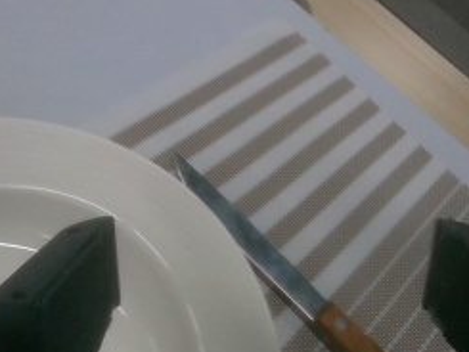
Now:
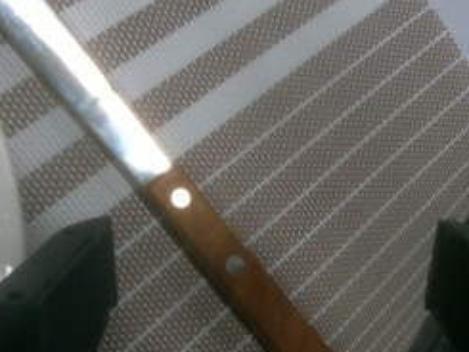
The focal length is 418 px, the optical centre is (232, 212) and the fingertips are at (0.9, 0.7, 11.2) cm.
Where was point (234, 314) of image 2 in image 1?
out of view
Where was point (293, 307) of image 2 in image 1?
out of view
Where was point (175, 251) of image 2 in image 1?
out of view
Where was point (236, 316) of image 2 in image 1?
out of view
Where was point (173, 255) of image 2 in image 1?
out of view
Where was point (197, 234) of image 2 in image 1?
[354, 347]
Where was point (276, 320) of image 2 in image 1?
out of view
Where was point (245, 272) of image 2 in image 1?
out of view
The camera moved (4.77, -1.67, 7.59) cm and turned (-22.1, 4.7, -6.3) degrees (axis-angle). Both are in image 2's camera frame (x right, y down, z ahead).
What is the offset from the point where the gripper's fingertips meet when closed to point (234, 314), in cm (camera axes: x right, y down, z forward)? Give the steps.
Same point in image 1: out of view, so can't triangulate
Depth by eye ~ 14.3 cm
Right of the camera = (x - centre x) * depth / focal length = (234 - 232) * 14.3 / 418 = 0.1 cm
Down from the camera = (y - centre y) * depth / focal length = (314 - 212) * 14.3 / 418 = 3.5 cm
From the fingertips = (right, down, depth) - fingertips = (0.1, 3.5, 14.3) - (0.9, 0.7, 11.2) = (-0.8, 2.8, 3.1) cm
If I closed now, would that point be between the fingertips? no
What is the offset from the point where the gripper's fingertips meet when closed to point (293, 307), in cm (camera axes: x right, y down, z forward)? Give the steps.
Same point in image 1: out of view, so can't triangulate
Depth by eye ~ 14.3 cm
Right of the camera = (x - centre x) * depth / focal length = (293 - 232) * 14.3 / 418 = 2.1 cm
Down from the camera = (y - centre y) * depth / focal length = (307 - 212) * 14.3 / 418 = 3.2 cm
From the fingertips = (right, down, depth) - fingertips = (2.1, 3.2, 14.3) - (0.9, 0.7, 11.2) = (1.2, 2.5, 3.1) cm
If I closed now, would that point be between the fingertips? no
